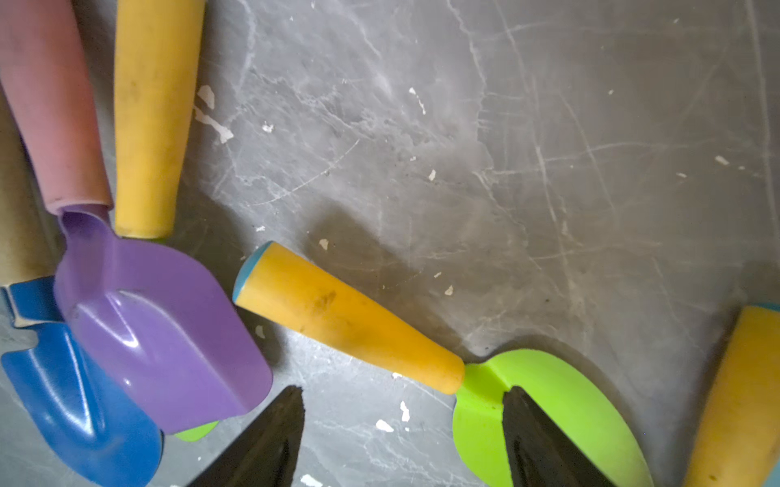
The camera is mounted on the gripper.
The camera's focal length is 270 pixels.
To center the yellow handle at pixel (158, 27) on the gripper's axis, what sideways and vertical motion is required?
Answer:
8.8 cm to the left / 10.9 cm up.
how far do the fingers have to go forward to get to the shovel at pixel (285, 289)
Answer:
2.1 cm.
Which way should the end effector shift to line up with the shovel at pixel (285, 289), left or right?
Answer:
Left.
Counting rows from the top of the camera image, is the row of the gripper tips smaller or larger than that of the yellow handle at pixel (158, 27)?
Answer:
Larger.
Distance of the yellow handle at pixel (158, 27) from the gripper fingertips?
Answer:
15.2 cm.
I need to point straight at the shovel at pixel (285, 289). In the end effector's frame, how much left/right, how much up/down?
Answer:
4.2 cm to the left / 2.8 cm up.
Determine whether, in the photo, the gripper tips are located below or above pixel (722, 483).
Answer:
Above.
